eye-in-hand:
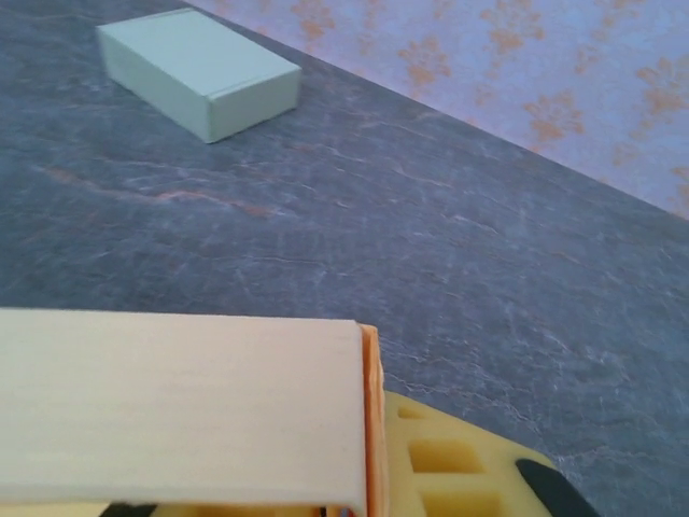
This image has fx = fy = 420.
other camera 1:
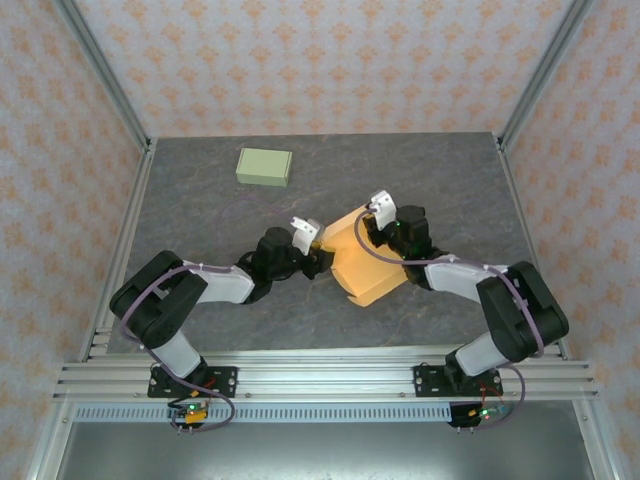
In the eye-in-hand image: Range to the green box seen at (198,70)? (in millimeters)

about 343 millimetres

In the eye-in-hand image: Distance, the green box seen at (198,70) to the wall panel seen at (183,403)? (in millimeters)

about 346 millimetres

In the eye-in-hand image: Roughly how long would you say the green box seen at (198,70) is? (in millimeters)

about 166 millimetres

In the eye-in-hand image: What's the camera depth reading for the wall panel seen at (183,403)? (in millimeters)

about 61 millimetres

